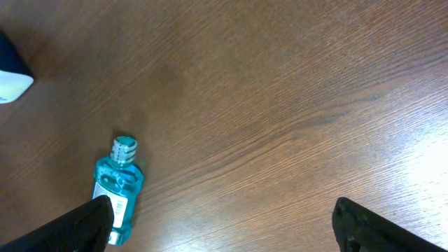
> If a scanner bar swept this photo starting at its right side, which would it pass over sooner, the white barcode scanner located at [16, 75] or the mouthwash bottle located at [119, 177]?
the mouthwash bottle
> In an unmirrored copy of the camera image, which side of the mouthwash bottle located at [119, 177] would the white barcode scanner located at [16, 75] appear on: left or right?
left
